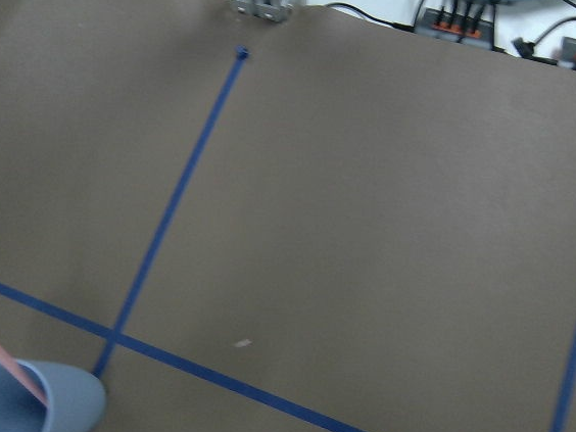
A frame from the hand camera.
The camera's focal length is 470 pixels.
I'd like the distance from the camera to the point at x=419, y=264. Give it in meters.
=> 0.434 meters.
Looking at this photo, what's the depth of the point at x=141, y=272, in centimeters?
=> 46.4 centimeters.
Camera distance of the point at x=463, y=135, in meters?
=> 0.461 meters.
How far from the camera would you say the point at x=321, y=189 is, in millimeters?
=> 464 millimeters.
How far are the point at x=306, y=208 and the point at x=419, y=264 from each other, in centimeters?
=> 11.8 centimeters.
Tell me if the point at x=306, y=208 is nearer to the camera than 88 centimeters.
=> Yes.
